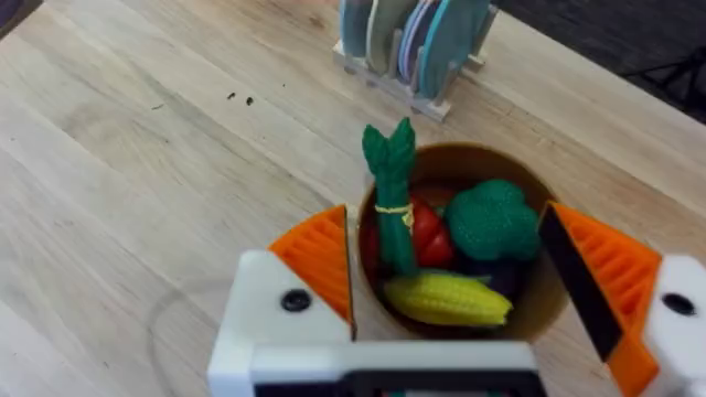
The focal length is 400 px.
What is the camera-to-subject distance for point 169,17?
41.5cm

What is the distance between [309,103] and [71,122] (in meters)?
0.227

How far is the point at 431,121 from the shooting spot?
0.384 metres

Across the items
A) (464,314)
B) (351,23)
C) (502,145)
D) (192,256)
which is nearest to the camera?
(464,314)

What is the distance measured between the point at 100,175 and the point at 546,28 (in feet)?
5.011

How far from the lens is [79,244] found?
1.147 feet

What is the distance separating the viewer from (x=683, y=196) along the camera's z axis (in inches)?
14.31

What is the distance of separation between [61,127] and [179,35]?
5.63 inches

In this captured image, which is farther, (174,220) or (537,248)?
(174,220)

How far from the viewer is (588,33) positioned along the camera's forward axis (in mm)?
1422

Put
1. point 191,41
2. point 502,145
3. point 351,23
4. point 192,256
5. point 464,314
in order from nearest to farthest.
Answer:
1. point 464,314
2. point 351,23
3. point 192,256
4. point 502,145
5. point 191,41

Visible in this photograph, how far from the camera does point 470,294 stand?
0.850 ft

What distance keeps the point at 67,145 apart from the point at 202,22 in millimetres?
177

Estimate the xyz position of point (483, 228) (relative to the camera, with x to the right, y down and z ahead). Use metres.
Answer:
(0.084, 0.017, 0.253)

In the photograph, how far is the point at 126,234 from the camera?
0.352 meters

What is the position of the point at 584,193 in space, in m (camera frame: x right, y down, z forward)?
(0.212, -0.008, 0.364)

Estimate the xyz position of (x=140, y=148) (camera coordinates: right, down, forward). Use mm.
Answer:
(-195, -51, 374)

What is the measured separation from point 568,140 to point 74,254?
45.7 centimetres

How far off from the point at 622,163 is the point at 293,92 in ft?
1.037

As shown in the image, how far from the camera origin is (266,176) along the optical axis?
1.204 feet

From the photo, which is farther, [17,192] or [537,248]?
[17,192]

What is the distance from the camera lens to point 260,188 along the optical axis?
14.33 inches

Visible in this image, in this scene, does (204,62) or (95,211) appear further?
(204,62)
